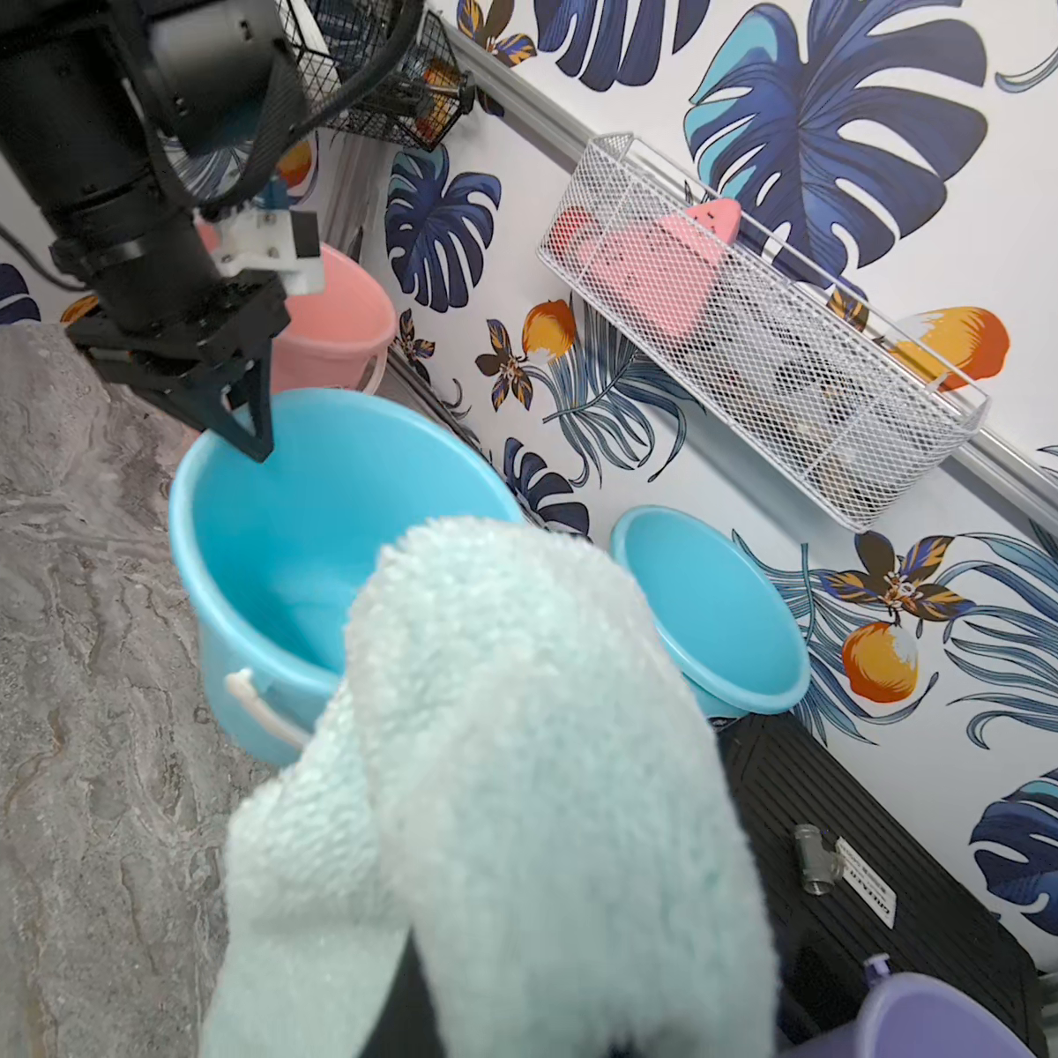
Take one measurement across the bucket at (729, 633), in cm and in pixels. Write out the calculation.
Physical size ≈ 21.1 cm
Edges: (653, 506), (777, 713)
Apparent size = sqrt((777 - 653)^2 + (713 - 506)^2) = 241 px
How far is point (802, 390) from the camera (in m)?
0.511
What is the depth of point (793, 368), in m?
0.519
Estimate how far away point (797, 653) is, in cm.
55.4
